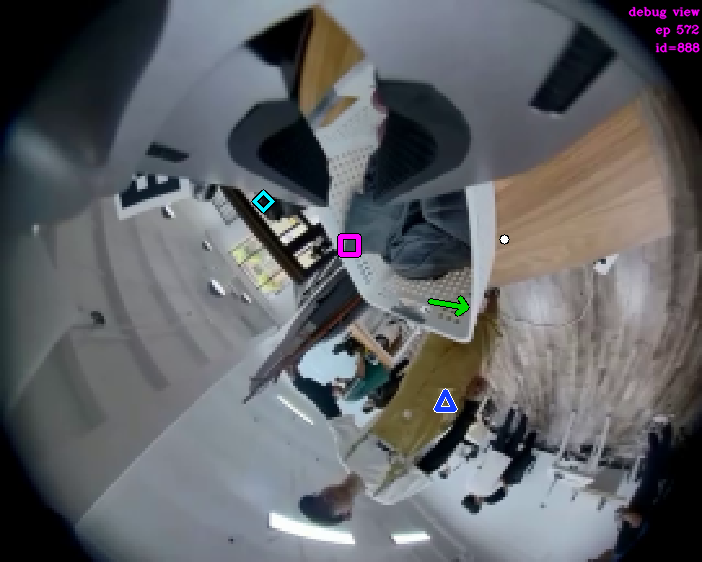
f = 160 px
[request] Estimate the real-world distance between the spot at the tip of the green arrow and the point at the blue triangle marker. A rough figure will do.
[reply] That's roughly 0.58m.
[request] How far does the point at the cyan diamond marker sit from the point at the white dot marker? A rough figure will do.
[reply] Approximately 0.67m.
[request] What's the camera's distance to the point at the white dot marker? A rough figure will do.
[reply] The depth is 0.25m.
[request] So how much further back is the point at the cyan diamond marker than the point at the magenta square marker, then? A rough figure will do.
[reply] The point at the cyan diamond marker is farther by 0.22m.
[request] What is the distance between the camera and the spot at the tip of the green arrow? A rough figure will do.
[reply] Depth: 0.24m.
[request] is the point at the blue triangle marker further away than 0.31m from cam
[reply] yes
